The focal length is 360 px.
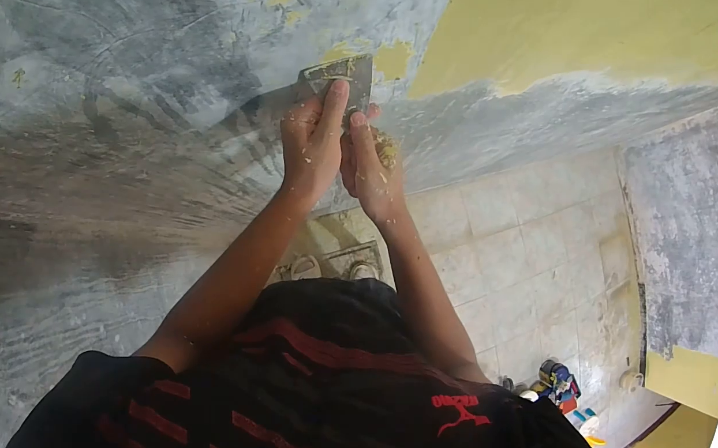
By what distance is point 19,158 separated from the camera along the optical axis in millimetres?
261

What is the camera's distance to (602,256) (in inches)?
98.20

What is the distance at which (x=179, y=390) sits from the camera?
0.199m

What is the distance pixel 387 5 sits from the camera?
25.4 centimetres

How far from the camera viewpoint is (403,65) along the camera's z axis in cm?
38.4

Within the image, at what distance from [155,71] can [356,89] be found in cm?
20.4

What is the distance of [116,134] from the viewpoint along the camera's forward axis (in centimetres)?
32.3

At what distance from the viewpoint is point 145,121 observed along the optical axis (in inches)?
12.79

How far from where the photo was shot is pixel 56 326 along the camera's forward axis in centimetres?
43.5

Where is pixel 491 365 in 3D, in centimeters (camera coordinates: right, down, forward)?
(101.5, 103.8, 237.3)

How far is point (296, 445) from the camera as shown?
0.182 metres

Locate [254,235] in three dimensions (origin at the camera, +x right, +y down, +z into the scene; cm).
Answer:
(-11.4, 1.2, 37.8)

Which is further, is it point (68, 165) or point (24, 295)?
point (24, 295)

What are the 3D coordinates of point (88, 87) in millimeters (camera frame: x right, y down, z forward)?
(-219, -117, 215)

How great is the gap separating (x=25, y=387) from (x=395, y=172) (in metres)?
0.624

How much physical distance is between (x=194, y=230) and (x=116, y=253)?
1.746 feet

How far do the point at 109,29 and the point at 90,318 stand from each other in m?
0.632

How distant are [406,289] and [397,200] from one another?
10.8 centimetres

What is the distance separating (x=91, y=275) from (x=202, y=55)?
616mm
